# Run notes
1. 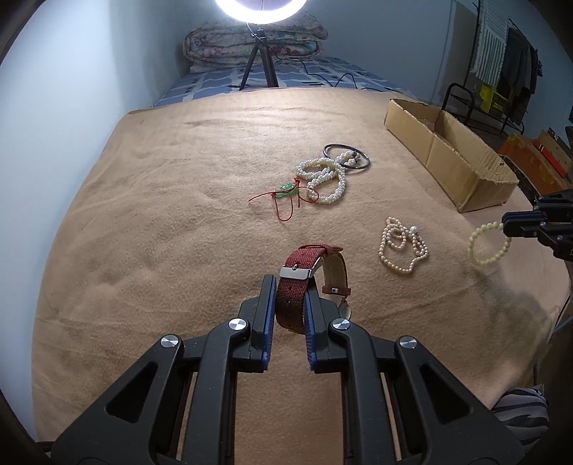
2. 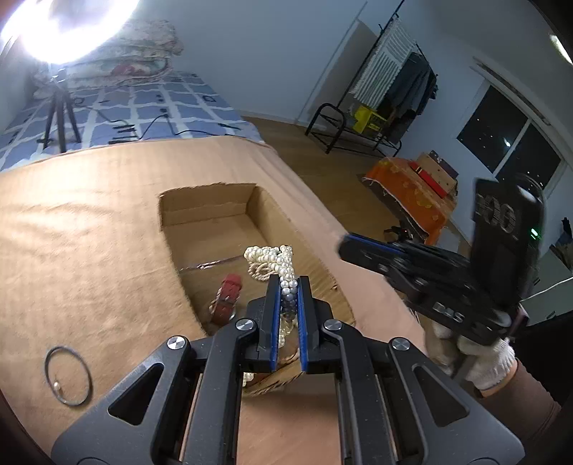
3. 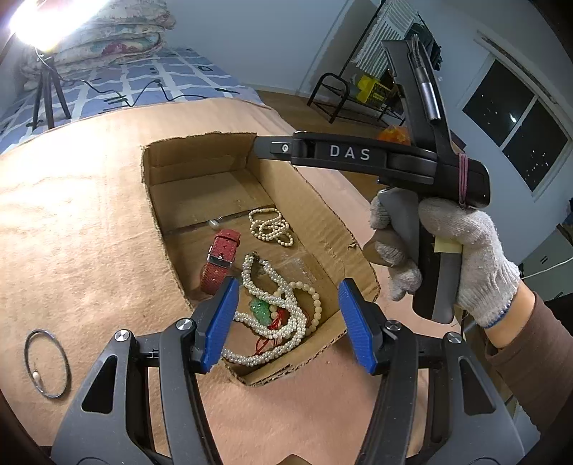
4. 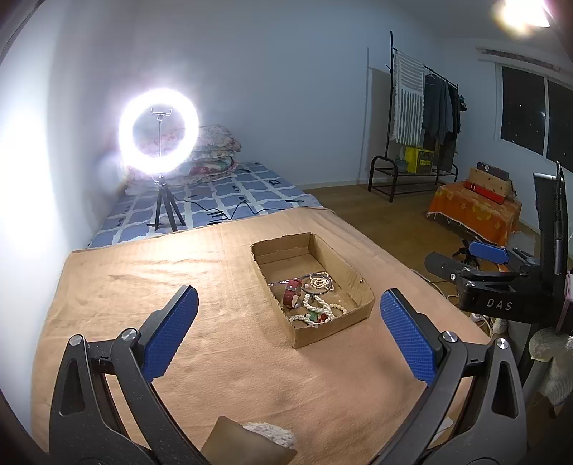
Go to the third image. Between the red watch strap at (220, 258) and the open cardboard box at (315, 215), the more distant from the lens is the open cardboard box.
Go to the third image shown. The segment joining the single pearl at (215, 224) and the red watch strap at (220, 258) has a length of 9.3 cm.
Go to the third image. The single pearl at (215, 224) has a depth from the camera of 24.6 cm.
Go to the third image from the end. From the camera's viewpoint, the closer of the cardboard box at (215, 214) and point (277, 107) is the cardboard box at (215, 214).
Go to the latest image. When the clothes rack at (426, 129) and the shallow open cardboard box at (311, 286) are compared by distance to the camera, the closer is the shallow open cardboard box.
